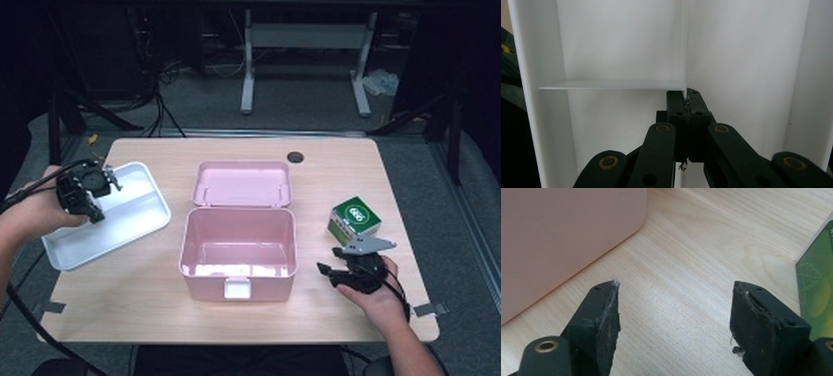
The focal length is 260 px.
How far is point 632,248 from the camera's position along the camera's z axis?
19.1 centimetres

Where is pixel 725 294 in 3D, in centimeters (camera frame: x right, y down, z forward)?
(3.9, 0.8, 17.4)

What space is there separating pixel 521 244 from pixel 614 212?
0.201ft

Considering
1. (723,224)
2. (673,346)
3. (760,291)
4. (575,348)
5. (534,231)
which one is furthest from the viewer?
(723,224)

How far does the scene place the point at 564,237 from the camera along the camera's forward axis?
143 millimetres

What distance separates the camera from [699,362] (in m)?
0.147

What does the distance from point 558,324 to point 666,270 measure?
0.258 ft

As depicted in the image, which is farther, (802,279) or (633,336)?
(802,279)

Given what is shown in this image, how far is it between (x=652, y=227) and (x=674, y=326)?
0.086 metres

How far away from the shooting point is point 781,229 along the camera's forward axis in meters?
0.215

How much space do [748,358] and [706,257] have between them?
0.110 metres

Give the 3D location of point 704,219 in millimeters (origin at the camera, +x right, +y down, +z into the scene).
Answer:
(31, -51, 215)

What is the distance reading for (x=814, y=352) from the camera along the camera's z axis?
69 millimetres

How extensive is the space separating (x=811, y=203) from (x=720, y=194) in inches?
3.17

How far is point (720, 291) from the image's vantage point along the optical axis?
17.5 cm

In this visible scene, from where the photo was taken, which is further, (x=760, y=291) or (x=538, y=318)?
(x=538, y=318)

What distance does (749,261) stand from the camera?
0.632ft

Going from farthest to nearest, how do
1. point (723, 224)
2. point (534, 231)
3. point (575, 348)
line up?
1. point (723, 224)
2. point (534, 231)
3. point (575, 348)

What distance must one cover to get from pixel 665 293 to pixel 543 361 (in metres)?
0.116

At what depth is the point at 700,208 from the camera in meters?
0.221

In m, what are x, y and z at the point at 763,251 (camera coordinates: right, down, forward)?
(0.073, -0.023, 0.199)

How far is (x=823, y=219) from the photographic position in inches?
8.87

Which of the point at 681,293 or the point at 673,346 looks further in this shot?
the point at 681,293
